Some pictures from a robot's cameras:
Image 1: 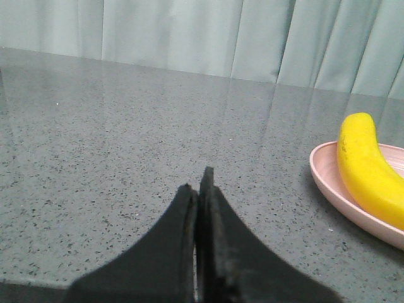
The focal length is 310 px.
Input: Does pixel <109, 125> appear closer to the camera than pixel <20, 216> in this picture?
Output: no
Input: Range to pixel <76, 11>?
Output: Somewhere near 28.4 inches.
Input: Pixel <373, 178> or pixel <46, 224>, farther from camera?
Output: My answer is pixel <373, 178>.
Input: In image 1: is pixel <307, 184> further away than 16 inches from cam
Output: no
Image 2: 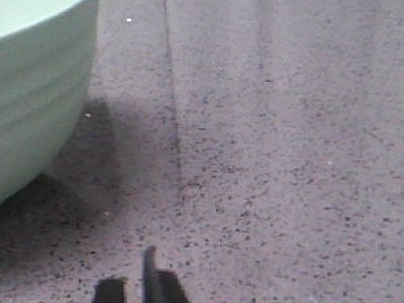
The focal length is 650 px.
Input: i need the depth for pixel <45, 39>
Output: 9.1 inches or so.
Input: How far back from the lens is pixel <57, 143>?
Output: 10.8 inches.
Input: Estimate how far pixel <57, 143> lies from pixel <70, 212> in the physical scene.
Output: 1.6 inches or so.
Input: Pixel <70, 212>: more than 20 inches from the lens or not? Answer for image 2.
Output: no
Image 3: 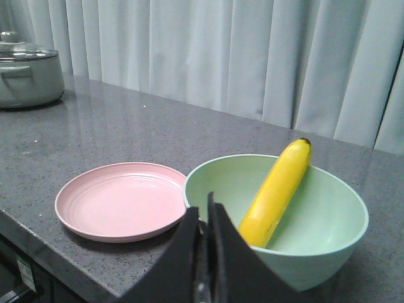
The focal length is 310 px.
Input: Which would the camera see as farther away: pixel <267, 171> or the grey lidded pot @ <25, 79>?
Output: The grey lidded pot @ <25, 79>, I'd say.
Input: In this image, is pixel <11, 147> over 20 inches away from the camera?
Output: yes
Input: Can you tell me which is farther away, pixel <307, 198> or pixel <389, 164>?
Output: Probably pixel <389, 164>.
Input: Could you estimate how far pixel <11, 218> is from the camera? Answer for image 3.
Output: I'd estimate 17.4 inches.
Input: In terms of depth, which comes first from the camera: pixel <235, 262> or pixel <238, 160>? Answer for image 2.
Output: pixel <235, 262>
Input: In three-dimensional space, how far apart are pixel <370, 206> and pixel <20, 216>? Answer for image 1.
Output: About 10.8 inches.
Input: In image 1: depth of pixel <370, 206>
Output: Its depth is about 10.3 inches.
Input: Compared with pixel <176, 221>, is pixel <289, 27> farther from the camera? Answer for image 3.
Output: yes
